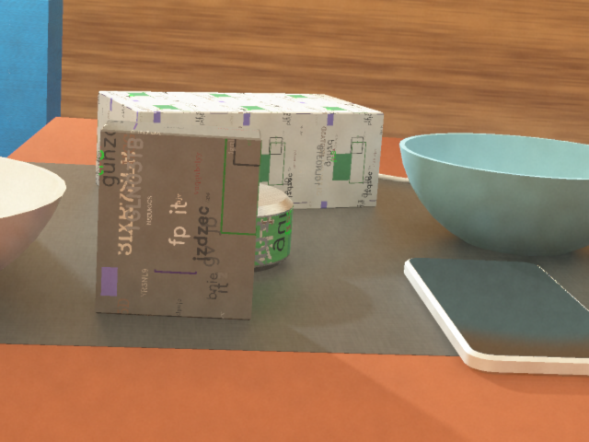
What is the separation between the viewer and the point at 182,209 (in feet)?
1.642

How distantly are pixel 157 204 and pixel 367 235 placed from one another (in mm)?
217

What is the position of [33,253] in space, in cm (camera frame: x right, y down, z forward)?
(-13.7, 1.7, 59.9)

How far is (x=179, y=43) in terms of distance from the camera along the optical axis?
1154mm

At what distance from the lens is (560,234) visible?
0.639 metres

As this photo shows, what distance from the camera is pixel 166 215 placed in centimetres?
50.1

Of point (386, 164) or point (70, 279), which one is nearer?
point (70, 279)

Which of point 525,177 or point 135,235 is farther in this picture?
point 525,177

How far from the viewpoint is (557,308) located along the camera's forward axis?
1.764 feet

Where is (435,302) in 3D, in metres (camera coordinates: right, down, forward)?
(0.066, 0.038, 0.535)

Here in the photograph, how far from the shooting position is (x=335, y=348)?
48.6 cm

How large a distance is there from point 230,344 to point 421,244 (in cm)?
22.4

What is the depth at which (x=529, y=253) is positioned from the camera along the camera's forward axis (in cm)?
66.2

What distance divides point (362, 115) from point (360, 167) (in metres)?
0.034

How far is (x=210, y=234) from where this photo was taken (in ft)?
1.653

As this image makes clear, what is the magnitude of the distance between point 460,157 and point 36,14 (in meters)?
2.335

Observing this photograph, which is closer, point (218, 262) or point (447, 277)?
point (218, 262)
